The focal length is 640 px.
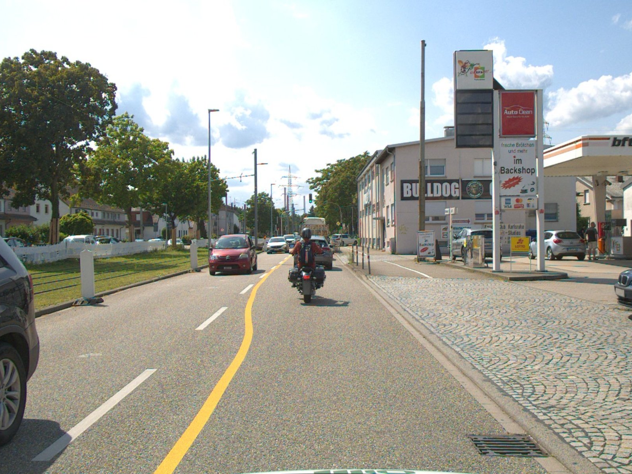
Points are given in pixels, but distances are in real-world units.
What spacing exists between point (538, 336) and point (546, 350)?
105 cm

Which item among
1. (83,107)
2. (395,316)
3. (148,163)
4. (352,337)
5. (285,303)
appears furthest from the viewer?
(148,163)

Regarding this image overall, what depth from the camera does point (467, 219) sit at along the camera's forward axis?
46.0m

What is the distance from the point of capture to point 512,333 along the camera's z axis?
31.5 ft

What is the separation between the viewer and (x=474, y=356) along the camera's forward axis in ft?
25.9

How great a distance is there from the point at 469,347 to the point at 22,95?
33147 millimetres

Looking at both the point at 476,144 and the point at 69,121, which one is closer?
the point at 476,144

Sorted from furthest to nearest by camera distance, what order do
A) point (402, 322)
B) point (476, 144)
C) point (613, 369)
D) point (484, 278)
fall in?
point (476, 144) > point (484, 278) > point (402, 322) > point (613, 369)

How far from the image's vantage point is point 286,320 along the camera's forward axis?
11439mm

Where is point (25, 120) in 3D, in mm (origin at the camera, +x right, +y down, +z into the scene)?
(-16589, -6350, 36849)

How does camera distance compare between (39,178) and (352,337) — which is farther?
(39,178)

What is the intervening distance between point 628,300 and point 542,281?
27.2 feet

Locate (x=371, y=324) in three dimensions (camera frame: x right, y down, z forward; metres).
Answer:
(0.98, 1.47, 11.23)

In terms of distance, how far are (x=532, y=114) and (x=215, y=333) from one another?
1594 cm

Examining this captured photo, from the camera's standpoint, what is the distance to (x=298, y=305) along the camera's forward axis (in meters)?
13.8

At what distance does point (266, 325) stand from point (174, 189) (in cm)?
5962

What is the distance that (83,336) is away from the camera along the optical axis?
10.1 meters

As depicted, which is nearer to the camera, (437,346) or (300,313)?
(437,346)

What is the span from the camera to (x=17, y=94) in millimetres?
34437

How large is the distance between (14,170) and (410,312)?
28.2m

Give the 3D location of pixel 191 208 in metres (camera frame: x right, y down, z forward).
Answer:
(-13.93, -3.03, 71.61)

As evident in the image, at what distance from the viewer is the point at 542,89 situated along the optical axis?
2188cm

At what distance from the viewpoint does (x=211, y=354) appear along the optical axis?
8267mm
